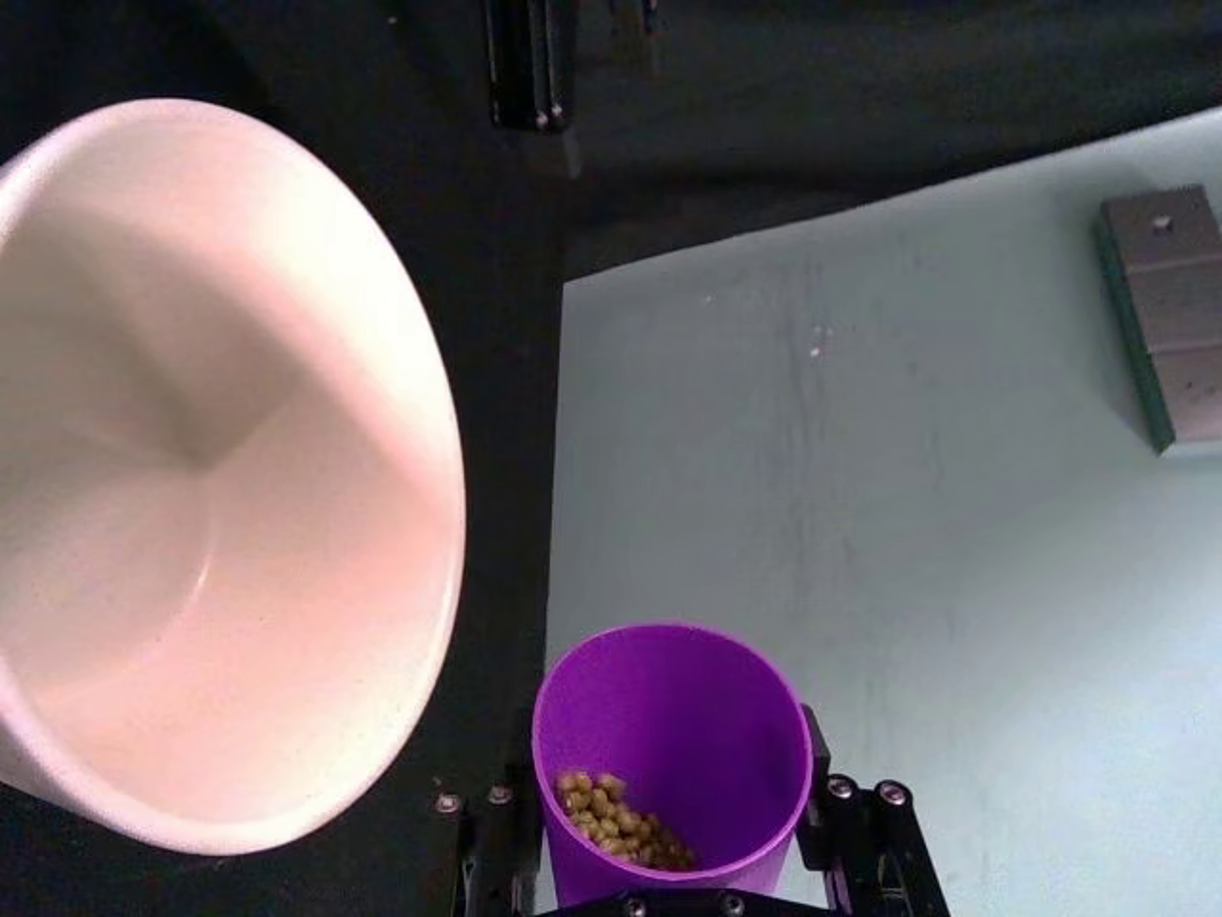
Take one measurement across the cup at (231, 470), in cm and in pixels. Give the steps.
Actual span: about 12.5 cm
Edges: (231, 111), (231, 853)
Span in the image = 853 - 111 = 742 px
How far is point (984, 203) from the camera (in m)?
0.80
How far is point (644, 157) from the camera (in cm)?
80.3
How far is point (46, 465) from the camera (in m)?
0.16
